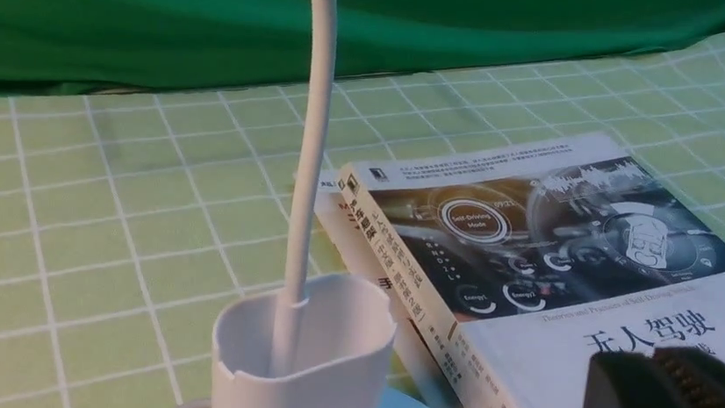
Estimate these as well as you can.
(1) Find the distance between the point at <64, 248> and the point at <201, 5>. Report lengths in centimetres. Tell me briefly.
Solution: ~21.6 cm
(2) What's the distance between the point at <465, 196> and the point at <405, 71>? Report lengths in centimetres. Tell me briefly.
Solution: Close to 22.4 cm.
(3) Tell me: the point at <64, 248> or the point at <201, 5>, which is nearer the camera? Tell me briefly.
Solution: Closer: the point at <64, 248>
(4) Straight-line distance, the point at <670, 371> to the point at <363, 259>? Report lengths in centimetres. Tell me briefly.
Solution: Estimated: 33.6 cm.
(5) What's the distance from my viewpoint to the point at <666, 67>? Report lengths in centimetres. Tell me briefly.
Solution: 72.2 cm or so.
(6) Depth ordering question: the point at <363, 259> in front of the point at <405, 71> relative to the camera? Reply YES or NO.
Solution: YES.
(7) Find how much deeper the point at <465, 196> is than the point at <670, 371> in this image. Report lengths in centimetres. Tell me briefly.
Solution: Something like 34.4 cm.
